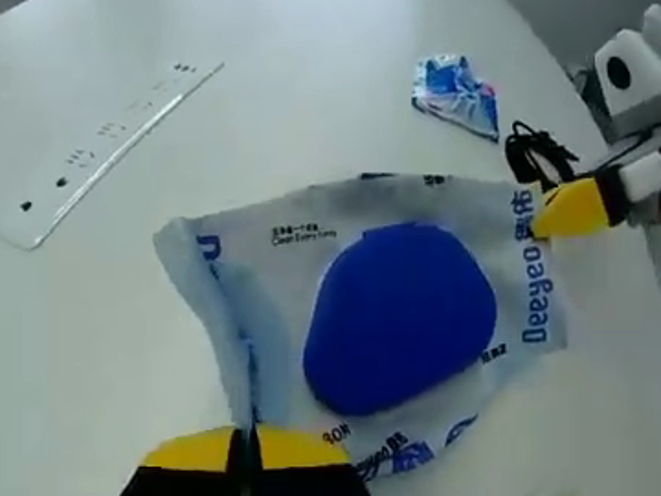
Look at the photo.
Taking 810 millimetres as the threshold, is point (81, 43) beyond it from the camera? Nope.
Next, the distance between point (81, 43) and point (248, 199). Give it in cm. 38.2 centimetres.
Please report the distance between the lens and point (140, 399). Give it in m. 0.170 metres.
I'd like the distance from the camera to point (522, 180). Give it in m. 0.358 metres.
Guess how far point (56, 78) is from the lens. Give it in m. 0.329 metres.
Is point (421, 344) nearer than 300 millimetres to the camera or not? Yep.
